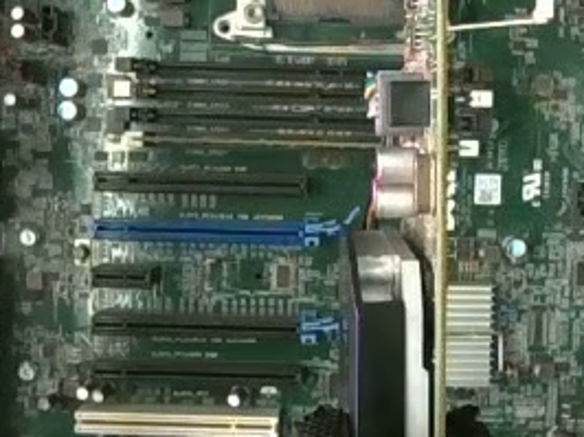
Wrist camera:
Report the point-to-point distance between the surface at (192, 187) and the gpu at (394, 299).
approx 24.4 centimetres
Depth of the surface at (560, 240) from the viewer?
That's 37.2 centimetres.
Calculate the distance from the surface at (453, 36) to the surface at (170, 394).
It comes to 19.8 centimetres.
Work out whether the surface at (510, 378) or the gpu at (394, 299) is the more distant one.
It's the surface at (510, 378).
How far from the camera would you say the surface at (170, 394) is?
The camera is 38.4 centimetres from the surface at (170, 394).
The surface at (220, 328) — depth?
That's 37.9 centimetres.
camera to the surface at (192, 187) distance pls
Roughly 37.4 centimetres from the viewpoint.
Need depth of the surface at (306, 16) from the camera.
Its depth is about 36.8 centimetres.
